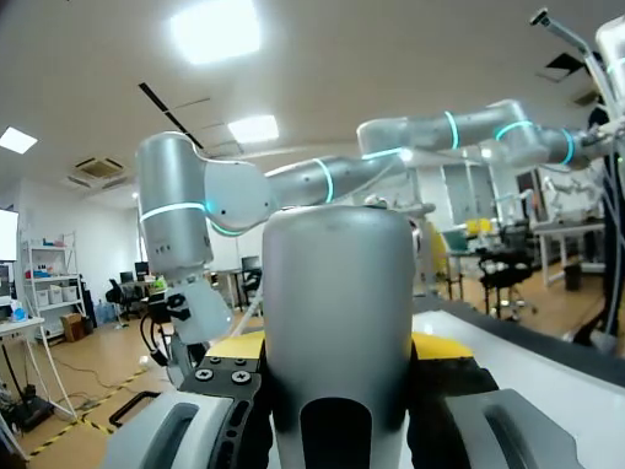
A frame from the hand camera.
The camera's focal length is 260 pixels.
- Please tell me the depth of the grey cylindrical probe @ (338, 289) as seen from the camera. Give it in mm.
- 72 mm.
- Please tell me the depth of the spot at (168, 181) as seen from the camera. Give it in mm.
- 293 mm.
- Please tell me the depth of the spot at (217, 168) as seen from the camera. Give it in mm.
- 375 mm.
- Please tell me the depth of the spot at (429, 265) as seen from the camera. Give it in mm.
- 2172 mm.
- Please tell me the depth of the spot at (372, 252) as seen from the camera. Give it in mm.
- 73 mm.
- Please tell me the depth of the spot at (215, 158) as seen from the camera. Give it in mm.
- 3966 mm.
